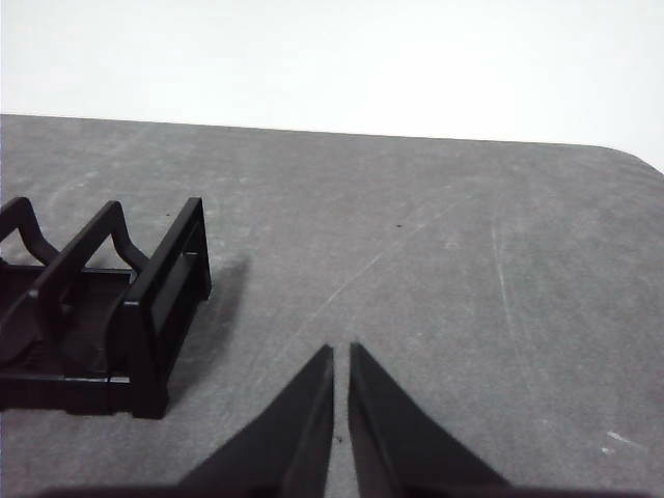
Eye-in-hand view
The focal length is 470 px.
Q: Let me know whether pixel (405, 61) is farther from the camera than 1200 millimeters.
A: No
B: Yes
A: A
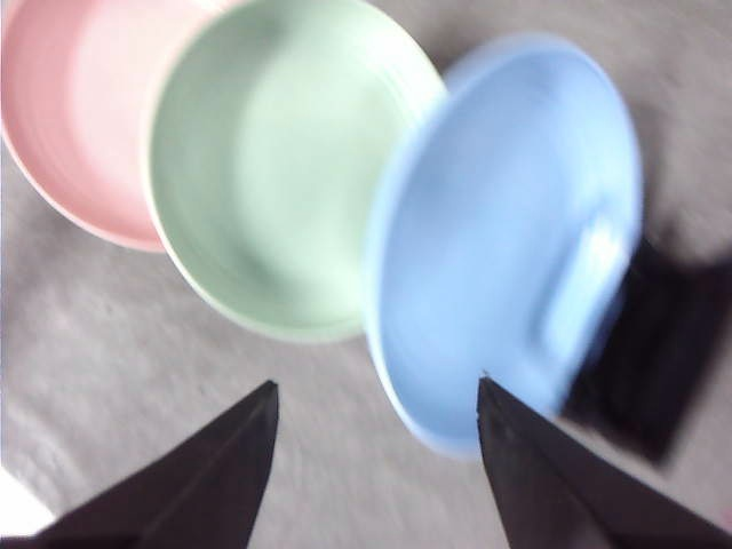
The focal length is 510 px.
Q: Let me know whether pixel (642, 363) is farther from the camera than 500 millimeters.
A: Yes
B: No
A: B
